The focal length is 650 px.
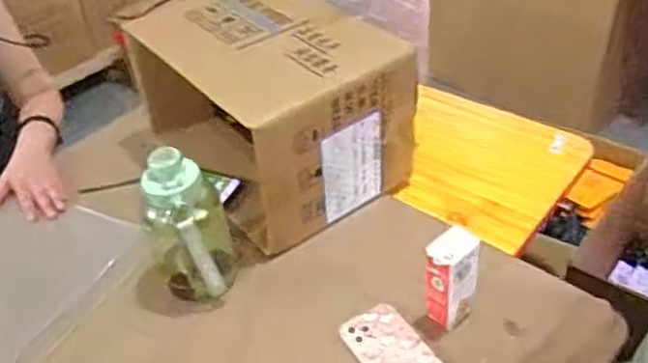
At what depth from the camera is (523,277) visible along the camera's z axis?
2.828 ft

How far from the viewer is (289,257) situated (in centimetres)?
94.5

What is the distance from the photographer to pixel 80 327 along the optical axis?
2.783 ft

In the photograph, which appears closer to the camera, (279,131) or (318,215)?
(279,131)

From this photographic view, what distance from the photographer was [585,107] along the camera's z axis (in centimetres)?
196.7

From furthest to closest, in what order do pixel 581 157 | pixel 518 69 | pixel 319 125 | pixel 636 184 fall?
pixel 518 69, pixel 636 184, pixel 581 157, pixel 319 125

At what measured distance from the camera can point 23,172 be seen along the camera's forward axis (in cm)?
109.2

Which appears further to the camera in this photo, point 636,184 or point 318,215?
point 636,184

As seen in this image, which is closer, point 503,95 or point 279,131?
point 279,131

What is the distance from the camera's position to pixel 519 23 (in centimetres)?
211.3

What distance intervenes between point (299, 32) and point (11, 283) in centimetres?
60.9

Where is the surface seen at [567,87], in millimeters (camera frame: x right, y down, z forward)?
(750, -291, 2015)

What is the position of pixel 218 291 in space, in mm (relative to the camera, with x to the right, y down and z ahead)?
(-141, 146, 870)

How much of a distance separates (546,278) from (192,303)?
472 mm

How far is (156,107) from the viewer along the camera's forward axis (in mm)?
1094

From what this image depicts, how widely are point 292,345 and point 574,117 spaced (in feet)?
4.805

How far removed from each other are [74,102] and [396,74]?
166.8 centimetres

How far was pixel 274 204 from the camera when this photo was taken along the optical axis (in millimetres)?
878

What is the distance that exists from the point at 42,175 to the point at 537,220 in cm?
79.6

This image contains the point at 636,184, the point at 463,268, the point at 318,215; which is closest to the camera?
the point at 463,268

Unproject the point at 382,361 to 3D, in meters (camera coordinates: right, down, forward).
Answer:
(0.071, 0.219, 0.793)

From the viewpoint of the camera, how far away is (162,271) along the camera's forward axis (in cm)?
90.6

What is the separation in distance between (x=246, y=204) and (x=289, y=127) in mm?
234
